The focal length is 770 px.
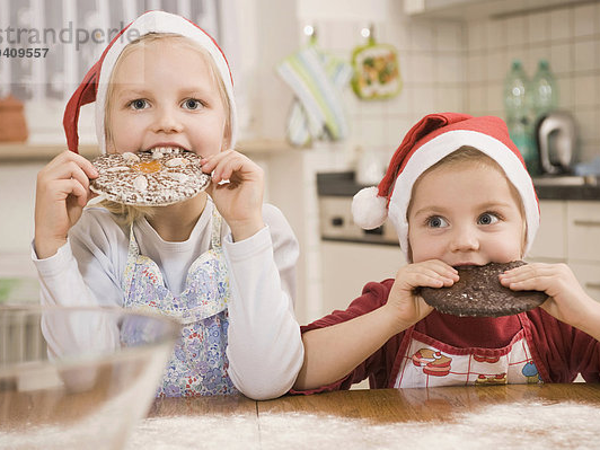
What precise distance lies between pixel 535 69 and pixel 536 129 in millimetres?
390

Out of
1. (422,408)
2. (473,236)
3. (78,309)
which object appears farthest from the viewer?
(473,236)

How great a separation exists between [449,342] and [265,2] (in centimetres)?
268

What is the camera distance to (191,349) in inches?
42.0

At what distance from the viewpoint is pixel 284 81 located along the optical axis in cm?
317

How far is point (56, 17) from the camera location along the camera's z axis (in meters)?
3.13

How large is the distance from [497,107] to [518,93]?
0.22 meters

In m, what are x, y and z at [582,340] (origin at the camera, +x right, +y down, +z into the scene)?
(0.39, 0.16, 1.06)

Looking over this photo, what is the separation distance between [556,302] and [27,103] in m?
2.78

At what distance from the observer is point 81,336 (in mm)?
586

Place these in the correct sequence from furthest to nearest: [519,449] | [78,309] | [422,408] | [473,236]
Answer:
[473,236]
[422,408]
[519,449]
[78,309]

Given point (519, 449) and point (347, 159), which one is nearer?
point (519, 449)

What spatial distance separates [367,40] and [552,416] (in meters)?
2.68

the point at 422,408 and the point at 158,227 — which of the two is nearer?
the point at 422,408

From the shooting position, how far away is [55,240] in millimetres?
955

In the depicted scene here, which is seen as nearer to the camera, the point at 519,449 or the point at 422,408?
the point at 519,449

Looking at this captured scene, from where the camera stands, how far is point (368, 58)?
324cm

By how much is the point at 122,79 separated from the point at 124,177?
0.18 metres

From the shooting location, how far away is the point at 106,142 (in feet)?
3.78

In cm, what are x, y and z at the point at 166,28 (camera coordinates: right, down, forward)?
(-19, -28, 110)

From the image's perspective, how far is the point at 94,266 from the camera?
3.52 feet

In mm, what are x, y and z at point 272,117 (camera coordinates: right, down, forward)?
(-124, -482, 3475)

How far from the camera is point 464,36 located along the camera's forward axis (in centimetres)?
354
